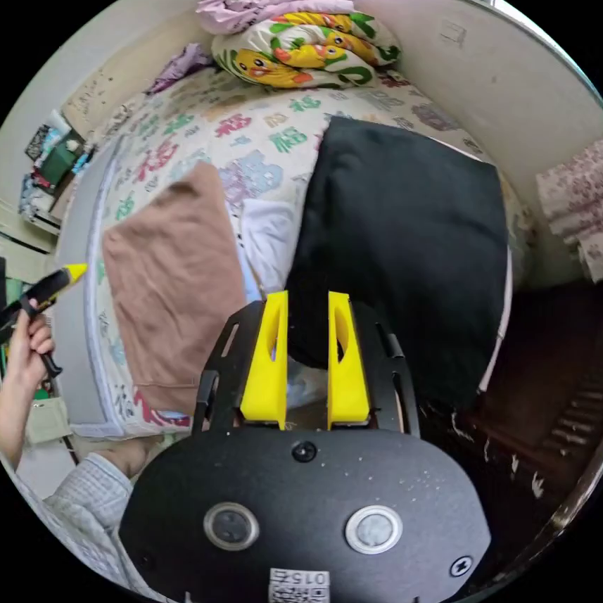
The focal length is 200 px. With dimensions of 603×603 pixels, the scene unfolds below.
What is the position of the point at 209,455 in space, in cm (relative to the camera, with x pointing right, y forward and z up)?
(-2.6, 4.3, -4.3)

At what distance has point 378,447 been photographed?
44mm

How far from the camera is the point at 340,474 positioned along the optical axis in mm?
39

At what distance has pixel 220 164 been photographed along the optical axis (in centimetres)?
54.9

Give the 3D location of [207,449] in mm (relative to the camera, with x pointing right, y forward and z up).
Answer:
(-27, 44, -42)

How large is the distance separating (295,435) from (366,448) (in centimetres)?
2.0

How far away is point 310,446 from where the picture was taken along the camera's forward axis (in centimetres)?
4.7

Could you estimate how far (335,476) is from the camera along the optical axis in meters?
0.039

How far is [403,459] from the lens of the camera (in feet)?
0.131

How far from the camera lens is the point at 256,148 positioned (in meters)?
0.547

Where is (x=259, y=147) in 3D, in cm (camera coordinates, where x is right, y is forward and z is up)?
(-14.5, 54.6, 51.5)

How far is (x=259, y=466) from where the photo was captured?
41 mm

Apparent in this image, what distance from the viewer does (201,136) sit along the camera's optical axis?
592 millimetres
